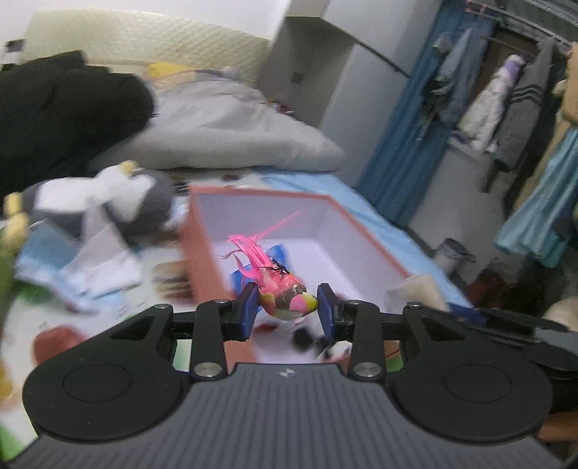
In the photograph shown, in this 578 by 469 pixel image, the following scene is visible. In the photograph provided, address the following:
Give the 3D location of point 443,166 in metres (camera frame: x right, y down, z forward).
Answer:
(1.332, -0.522, 2.025)

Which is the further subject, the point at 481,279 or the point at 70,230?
the point at 481,279

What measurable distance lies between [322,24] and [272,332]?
6.250 feet

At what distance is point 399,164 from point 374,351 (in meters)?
2.391

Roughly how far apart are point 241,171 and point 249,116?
0.435 meters

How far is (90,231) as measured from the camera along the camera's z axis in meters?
0.311

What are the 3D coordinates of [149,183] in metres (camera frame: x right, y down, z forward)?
(-0.238, -0.074, 0.415)

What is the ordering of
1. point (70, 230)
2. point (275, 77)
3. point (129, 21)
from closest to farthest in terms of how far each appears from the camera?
point (70, 230) → point (129, 21) → point (275, 77)

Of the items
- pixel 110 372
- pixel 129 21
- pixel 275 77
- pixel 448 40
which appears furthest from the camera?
pixel 275 77

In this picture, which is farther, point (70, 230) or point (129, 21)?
point (129, 21)

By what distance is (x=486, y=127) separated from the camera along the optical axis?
1161 millimetres

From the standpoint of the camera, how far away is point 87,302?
0.286m

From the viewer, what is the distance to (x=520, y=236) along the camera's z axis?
2.833 ft

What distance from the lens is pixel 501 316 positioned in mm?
160

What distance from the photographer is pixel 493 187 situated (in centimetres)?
164.3

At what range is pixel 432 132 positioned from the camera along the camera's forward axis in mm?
1876

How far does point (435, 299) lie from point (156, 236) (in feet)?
1.508

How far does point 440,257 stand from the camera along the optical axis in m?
1.849

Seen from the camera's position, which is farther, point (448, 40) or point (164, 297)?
point (448, 40)

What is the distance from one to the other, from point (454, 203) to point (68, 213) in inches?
94.27

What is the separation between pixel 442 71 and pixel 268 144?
1055 mm

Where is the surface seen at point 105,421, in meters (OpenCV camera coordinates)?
(-0.038, 0.040, 0.034)

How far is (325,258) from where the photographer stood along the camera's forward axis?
0.588m
